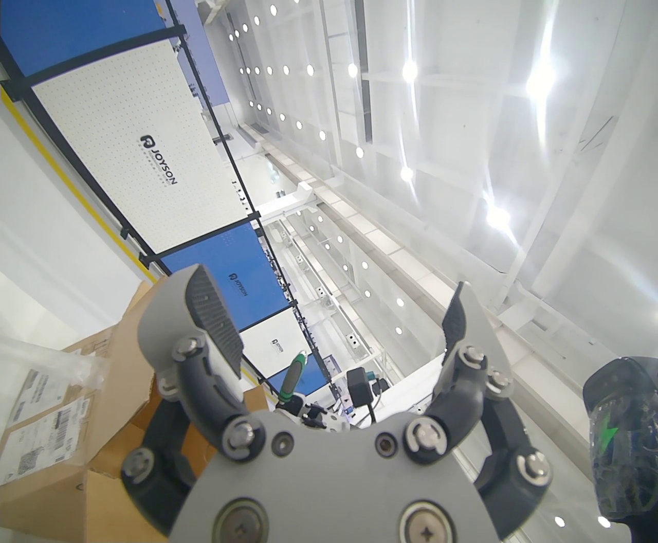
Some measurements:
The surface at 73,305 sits 1.30 metres from the camera.
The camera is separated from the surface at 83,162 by 1.72 metres.
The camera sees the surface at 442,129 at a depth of 6.65 metres.
